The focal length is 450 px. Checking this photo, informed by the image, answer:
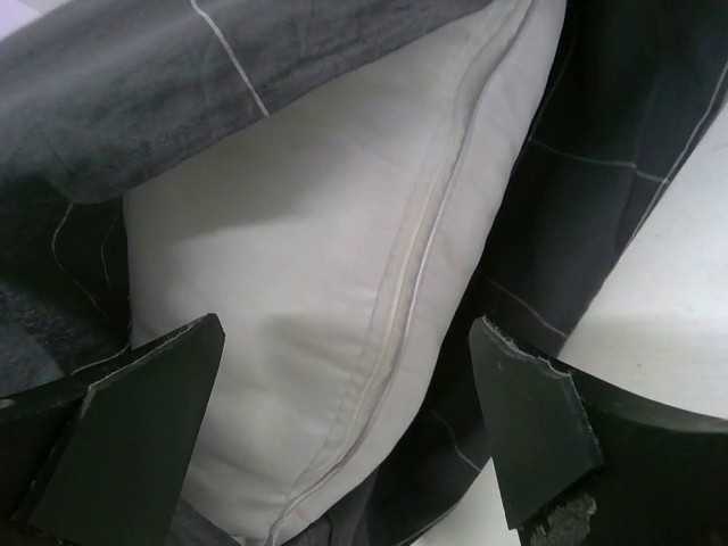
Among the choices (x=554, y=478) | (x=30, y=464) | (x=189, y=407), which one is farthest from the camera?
(x=189, y=407)

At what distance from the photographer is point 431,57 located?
0.151m

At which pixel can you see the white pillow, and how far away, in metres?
(317, 262), 0.162 metres

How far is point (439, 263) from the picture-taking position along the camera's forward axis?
16.7cm

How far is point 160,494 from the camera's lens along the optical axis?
0.343ft

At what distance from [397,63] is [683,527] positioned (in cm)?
14.5

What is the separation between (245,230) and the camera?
0.168 m

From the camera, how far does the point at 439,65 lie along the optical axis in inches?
5.98

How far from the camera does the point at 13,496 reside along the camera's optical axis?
0.062 metres

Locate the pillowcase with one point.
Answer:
(114, 92)

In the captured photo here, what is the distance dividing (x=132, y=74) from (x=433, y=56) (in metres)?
0.094

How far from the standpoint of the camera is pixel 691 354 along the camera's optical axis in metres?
0.176

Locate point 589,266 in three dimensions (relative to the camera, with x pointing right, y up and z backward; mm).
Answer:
(102, 5, -202)

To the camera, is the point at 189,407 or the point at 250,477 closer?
the point at 189,407

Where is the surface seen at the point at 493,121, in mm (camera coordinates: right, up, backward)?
(47, 58, -164)

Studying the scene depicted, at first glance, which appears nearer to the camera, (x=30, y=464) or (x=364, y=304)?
(x=30, y=464)

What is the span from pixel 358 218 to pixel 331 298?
0.030 m

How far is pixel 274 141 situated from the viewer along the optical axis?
164 millimetres
